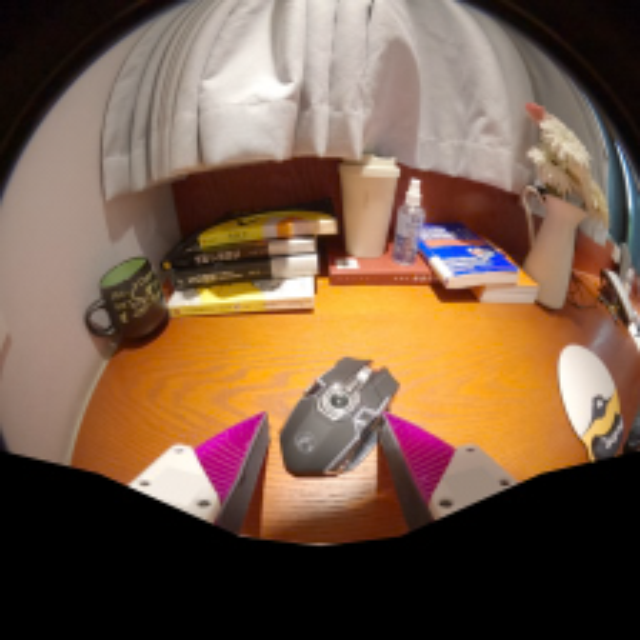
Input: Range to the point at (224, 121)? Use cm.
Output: 17.5 centimetres
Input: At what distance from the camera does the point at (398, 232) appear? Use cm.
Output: 35.0 centimetres
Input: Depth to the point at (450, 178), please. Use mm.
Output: 406 millimetres
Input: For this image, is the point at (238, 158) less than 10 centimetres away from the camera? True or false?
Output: False
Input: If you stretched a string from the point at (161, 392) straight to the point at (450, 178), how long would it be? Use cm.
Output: 60.6 centimetres
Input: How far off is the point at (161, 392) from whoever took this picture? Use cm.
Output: 22.3 centimetres
